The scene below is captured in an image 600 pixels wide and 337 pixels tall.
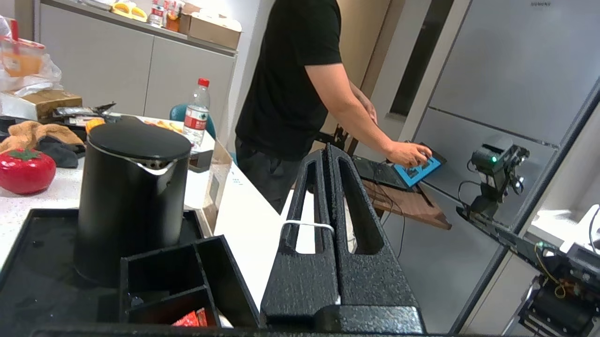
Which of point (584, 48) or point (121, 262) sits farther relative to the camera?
point (584, 48)

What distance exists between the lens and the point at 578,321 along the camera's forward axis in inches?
30.22

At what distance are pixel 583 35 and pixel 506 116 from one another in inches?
12.99

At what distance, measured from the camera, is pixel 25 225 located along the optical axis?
0.421m

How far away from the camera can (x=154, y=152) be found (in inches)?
13.52

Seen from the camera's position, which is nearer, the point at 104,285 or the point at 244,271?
the point at 104,285

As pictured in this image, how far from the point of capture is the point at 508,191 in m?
1.030

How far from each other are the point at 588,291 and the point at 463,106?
0.829 m

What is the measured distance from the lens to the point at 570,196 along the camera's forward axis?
1.248 meters

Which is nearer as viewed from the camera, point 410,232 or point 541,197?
point 541,197

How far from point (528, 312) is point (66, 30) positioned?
230.1 centimetres

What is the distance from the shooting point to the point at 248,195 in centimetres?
72.7

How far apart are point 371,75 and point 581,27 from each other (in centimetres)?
192.8

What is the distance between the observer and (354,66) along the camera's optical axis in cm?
273.6

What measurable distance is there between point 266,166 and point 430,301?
0.975 m

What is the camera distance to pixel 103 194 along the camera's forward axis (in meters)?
0.342

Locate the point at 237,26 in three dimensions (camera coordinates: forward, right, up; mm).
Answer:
(2021, -418, 948)

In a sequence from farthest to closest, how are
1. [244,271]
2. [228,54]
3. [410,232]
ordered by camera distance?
[228,54], [410,232], [244,271]

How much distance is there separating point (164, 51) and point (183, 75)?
0.169m

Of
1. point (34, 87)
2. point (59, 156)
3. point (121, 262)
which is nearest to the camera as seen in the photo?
point (121, 262)

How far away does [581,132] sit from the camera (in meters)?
1.054

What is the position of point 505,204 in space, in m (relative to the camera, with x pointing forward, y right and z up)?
(1.163, 0.802, -0.148)

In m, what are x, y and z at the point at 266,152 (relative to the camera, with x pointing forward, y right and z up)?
(1.017, -0.112, 0.049)
